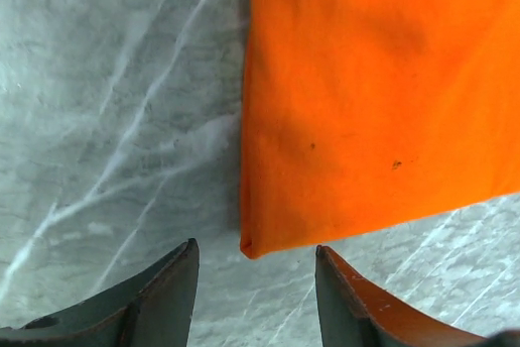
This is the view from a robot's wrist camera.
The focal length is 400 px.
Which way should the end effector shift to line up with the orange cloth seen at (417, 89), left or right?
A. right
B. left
A
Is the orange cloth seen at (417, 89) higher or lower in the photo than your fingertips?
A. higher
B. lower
A
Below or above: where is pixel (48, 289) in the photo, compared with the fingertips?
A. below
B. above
A
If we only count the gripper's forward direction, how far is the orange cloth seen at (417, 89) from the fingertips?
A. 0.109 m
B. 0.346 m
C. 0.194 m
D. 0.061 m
D
